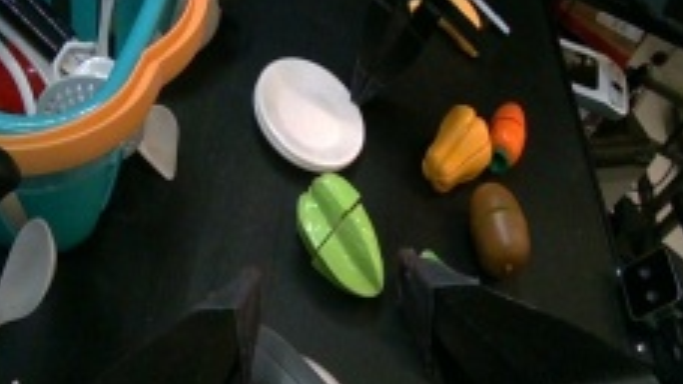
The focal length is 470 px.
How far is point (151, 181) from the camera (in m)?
0.353
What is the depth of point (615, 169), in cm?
99.4
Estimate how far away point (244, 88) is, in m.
0.425
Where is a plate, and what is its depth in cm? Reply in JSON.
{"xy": [304, 109], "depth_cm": 42.5}
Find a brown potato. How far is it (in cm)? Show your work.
Position in the image: (498, 220)
Edges: (471, 231), (528, 231)
Size in pixels = 528 - 471 = 57 px
Real size ≈ 4.4 cm
Distance = focal length · real size / size in pixels = 470 · 4.4 / 57 = 36.3 cm
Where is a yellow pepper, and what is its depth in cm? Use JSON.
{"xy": [459, 148], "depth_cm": 40.4}
